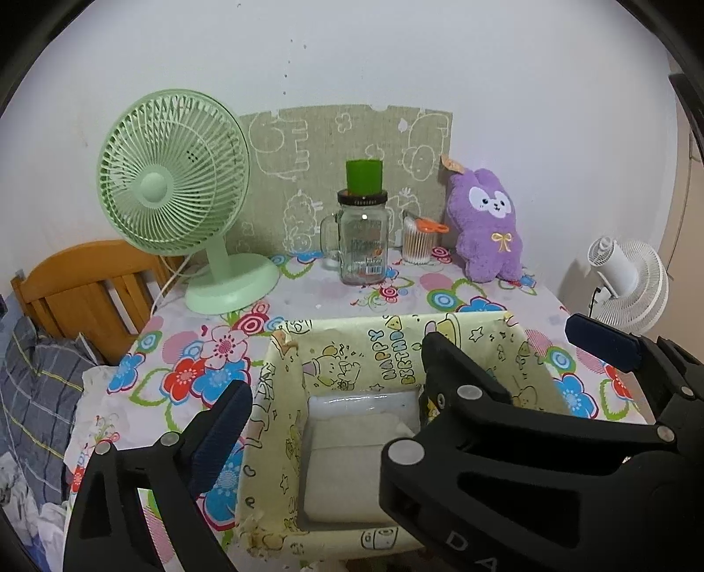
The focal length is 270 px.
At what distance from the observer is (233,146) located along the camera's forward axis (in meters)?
0.233

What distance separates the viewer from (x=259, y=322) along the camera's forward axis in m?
0.357

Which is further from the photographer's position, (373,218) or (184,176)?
(373,218)

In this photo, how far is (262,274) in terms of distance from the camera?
0.425 metres

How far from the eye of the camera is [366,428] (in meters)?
0.198

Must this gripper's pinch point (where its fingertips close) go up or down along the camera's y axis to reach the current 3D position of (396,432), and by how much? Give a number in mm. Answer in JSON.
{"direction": "down", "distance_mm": 61}

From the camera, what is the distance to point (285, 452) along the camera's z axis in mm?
154

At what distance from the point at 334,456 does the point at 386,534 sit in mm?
95

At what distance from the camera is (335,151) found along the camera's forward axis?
42.5 cm

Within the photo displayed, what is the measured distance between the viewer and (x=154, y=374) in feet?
0.889

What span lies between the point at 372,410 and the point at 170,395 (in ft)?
0.760

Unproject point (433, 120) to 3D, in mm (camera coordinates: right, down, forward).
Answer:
(143, -344, 396)

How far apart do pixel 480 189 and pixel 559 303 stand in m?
0.245

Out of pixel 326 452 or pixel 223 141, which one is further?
pixel 223 141

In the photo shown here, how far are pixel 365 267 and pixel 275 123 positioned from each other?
1.001 ft

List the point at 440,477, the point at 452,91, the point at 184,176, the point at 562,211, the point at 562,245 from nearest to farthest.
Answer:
1. the point at 440,477
2. the point at 184,176
3. the point at 452,91
4. the point at 562,211
5. the point at 562,245

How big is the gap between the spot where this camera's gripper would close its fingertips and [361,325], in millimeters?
72

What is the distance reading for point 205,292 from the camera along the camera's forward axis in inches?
15.15

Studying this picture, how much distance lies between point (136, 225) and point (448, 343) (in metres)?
0.346

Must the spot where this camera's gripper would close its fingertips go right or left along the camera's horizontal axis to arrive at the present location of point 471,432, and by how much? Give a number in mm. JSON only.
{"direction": "right", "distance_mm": 29}

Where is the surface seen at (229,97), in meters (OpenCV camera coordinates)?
(-0.221, -0.369, 0.330)

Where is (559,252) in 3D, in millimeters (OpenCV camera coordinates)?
(565, -153, 581)

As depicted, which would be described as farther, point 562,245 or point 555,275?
point 555,275

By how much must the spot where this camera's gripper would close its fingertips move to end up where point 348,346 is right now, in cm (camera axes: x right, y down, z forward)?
(-0.5, -0.4, 7.8)

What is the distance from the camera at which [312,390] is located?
0.237m

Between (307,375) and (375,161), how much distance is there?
0.290 meters

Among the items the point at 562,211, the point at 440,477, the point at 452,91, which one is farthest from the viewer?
the point at 562,211
